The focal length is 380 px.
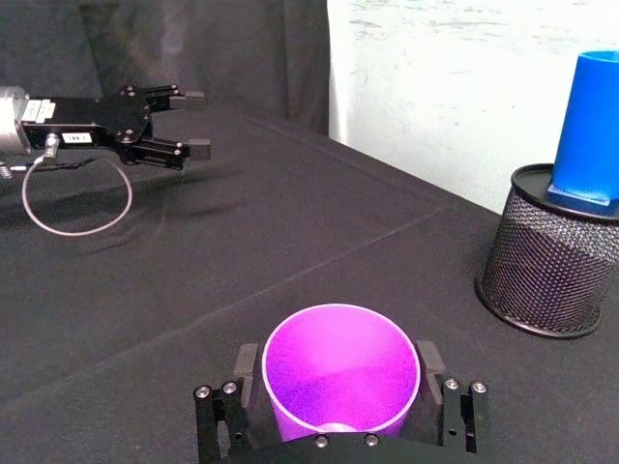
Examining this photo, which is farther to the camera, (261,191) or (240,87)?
(240,87)

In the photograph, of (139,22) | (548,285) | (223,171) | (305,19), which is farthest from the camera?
(305,19)

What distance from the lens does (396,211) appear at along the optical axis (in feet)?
1.40

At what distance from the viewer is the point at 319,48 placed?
87.2 centimetres

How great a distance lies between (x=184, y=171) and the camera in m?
0.52

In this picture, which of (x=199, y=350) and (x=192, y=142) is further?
(x=192, y=142)

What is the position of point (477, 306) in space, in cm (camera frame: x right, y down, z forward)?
(13.2, 5.8, 29.7)

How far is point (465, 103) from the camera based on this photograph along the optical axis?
0.71 meters

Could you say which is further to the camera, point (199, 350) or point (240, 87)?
point (240, 87)

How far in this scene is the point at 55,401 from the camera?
0.23 metres

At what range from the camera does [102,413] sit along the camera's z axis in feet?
0.73

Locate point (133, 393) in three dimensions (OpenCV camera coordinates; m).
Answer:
(-0.107, 0.099, 0.232)

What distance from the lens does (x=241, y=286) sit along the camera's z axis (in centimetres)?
31.8

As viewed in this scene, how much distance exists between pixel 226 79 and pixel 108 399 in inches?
28.53

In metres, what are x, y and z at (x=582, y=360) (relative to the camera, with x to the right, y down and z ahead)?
(0.184, 0.086, 0.253)

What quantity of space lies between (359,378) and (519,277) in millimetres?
161

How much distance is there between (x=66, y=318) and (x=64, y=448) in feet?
0.36

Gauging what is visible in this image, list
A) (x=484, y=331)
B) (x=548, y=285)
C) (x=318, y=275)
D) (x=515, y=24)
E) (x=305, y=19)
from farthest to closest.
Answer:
(x=305, y=19) → (x=515, y=24) → (x=318, y=275) → (x=484, y=331) → (x=548, y=285)

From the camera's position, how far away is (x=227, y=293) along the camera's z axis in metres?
0.31

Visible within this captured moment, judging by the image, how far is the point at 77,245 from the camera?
1.207ft

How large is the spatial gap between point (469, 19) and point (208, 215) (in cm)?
57.4

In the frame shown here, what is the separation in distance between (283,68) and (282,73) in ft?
0.04

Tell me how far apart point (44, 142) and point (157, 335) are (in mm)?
198
